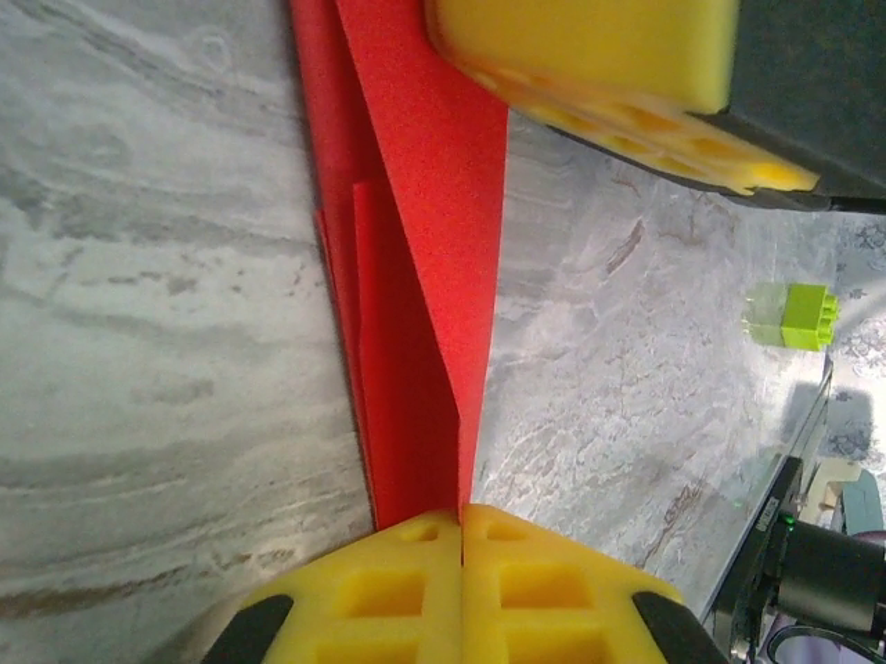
In this image, how far are the gripper's fingertips from the red paper near (417, 277)?
Around 1.8 in.
In this image, how far are the gripper's fingertips from the green brick near (792, 313)?
Around 12.5 in.
